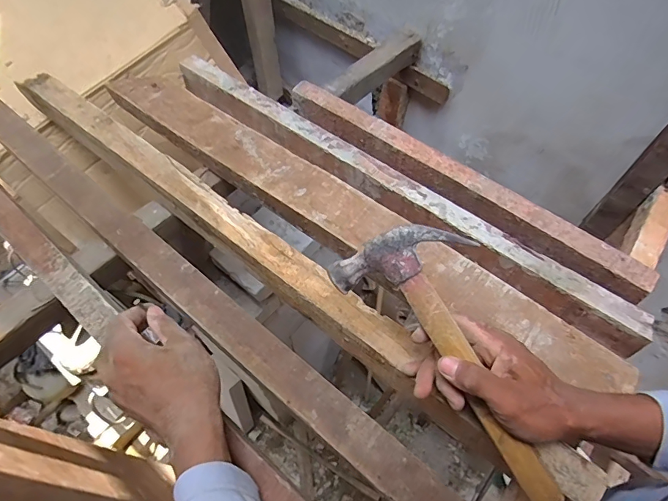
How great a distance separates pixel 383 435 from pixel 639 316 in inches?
12.31

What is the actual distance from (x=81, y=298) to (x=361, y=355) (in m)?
0.32

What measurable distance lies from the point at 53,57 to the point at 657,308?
132.1cm

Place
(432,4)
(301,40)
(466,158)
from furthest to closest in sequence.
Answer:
(301,40) → (466,158) → (432,4)

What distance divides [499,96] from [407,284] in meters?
0.65

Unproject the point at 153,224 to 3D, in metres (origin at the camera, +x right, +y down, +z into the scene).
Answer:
(-0.261, -0.038, 0.622)

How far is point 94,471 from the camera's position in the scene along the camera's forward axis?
4.381 feet

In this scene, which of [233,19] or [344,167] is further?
[233,19]

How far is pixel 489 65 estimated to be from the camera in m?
0.81

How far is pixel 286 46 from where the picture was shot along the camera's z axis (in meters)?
1.14

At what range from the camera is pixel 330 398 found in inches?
16.07

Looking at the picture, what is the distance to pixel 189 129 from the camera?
0.64 m

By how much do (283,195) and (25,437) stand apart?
1.11 m

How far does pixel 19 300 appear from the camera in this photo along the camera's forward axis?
54.5 centimetres

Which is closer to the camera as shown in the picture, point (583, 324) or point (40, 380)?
point (583, 324)

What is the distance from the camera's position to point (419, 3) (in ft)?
2.69

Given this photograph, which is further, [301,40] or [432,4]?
[301,40]

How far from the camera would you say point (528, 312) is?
0.47m

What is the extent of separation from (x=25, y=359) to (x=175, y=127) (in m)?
2.12

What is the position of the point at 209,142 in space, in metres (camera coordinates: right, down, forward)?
(-0.180, -0.156, 0.622)

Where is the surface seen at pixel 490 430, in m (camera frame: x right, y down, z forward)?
(0.134, 0.154, 0.357)

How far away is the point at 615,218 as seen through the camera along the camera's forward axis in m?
0.71

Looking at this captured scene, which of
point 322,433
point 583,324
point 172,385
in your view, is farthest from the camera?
point 583,324
